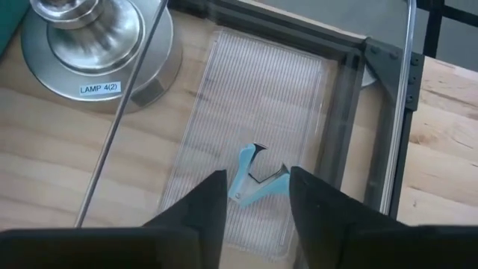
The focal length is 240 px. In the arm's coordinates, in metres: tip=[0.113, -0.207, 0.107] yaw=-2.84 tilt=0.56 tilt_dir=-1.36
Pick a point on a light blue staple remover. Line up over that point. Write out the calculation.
Light blue staple remover: at (255, 181)
Going straight down, the gripper lands at: (241, 180)
Offset right in the image ~ 0.013 m
Offset up in the image ~ -0.002 m
Image right, in the arm's axes = (cos(yaw), sin(yaw)) = (cos(-2.84), sin(-2.84)) = (-0.955, -0.297)
Image up, in the arm's axes = (-sin(yaw), cos(yaw)) = (0.297, -0.955)
Move = offset right * image right + offset up * image up = 0.013 * (-0.955, -0.297) + (-0.002) * (0.297, -0.955) = (-0.013, -0.002) m
Target = tip + move = (0.113, -0.207) + (-0.013, -0.002) = (0.100, -0.209) m
Distance to move = sqrt((-0.013)**2 + (-0.002)**2) = 0.013 m
Lined up before the move (within 0.02 m)? 0.013 < 0.02, so yes
